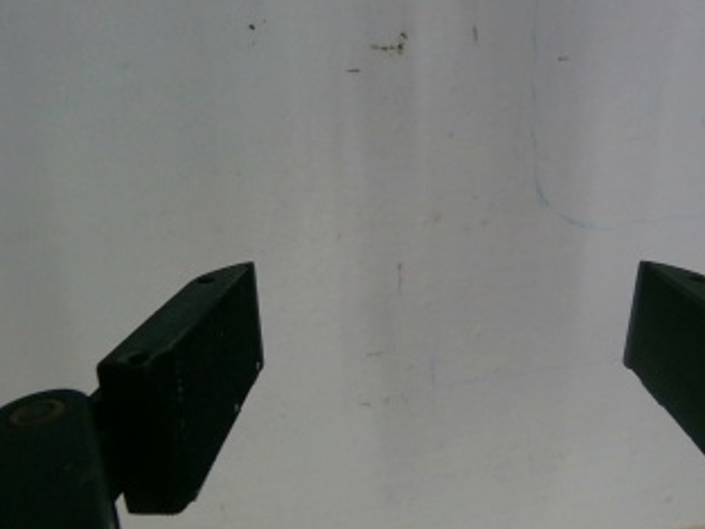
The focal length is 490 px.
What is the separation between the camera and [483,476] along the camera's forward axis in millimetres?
255

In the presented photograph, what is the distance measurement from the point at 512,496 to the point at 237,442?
0.149 metres

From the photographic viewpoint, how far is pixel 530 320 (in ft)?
0.755

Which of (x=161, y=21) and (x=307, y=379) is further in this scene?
(x=307, y=379)

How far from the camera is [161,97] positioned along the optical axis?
19.7cm

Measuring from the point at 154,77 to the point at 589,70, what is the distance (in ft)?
0.577

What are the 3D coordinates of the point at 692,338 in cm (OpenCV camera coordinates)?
(5.8, 1.3, 7.8)

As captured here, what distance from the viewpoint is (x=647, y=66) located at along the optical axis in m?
0.198

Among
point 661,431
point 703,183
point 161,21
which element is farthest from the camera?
point 661,431

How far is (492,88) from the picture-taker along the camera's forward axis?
0.652ft

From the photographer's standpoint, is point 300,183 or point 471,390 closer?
point 300,183

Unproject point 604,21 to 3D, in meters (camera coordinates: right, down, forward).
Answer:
(0.105, -0.101, 0.192)

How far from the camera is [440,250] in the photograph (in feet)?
0.717

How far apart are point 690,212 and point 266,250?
0.649 ft

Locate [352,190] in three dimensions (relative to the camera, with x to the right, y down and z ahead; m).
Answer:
(0.001, -0.032, 0.209)

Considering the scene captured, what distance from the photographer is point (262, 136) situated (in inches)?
7.95

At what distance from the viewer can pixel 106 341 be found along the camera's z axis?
225 millimetres

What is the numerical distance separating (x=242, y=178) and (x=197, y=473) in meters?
0.149

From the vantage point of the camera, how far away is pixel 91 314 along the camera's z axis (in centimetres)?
22.1

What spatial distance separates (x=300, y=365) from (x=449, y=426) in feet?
0.269

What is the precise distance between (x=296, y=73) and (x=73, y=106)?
8.6 centimetres

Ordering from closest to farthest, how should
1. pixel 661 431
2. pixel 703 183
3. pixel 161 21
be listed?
1. pixel 161 21
2. pixel 703 183
3. pixel 661 431

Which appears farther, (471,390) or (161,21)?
(471,390)
